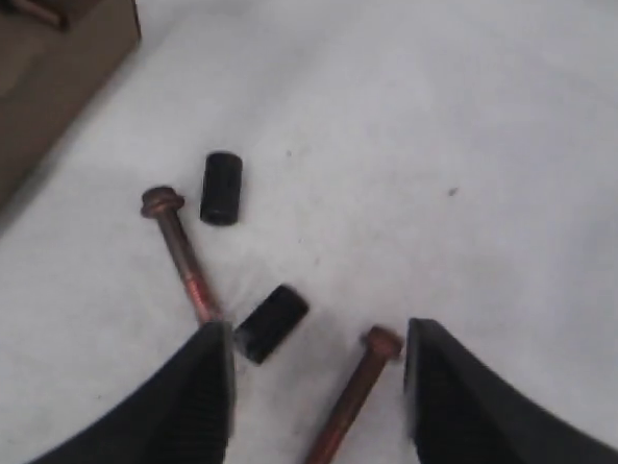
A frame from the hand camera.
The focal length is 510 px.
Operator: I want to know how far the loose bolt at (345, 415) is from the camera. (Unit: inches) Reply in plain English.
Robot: 7.8 inches from the camera.
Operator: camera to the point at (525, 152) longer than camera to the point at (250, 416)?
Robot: yes
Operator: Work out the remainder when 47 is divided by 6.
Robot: 5
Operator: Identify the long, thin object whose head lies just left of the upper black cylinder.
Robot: It is a reddish-brown bolt with a flanged head.
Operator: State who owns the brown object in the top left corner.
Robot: Can't tell from the photo
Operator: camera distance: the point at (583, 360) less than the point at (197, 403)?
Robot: no
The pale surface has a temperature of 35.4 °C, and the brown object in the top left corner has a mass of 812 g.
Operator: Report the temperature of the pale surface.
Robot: 35.4 °C
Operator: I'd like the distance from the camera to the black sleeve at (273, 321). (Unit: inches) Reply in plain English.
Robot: Close to 8.0 inches.
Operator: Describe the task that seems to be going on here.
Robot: Picking up small hardware parts
